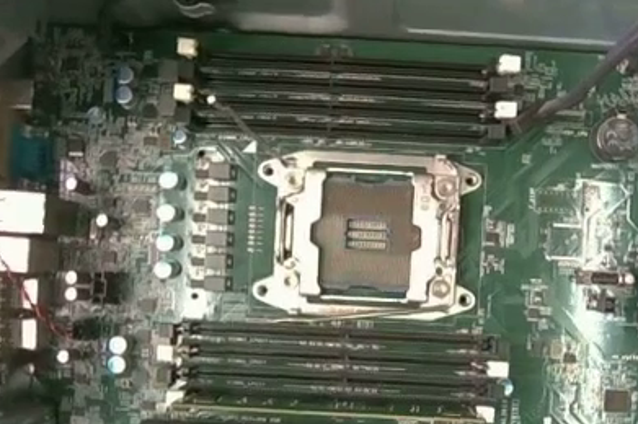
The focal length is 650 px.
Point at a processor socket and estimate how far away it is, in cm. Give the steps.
Location: (366, 220)
Edges: (275, 231), (458, 240)
Span in the image = √((458 - 275)² + (240 - 231)²) = 183 px
Actual span ≈ 8.4 cm
Distance = focal length · actual span / span in the image = 650 · 8.4 / 183 = 29.8 cm
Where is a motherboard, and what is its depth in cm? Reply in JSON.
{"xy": [333, 284], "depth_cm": 29.8}
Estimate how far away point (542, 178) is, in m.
0.30
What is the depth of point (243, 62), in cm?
29.5
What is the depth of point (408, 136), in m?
0.30
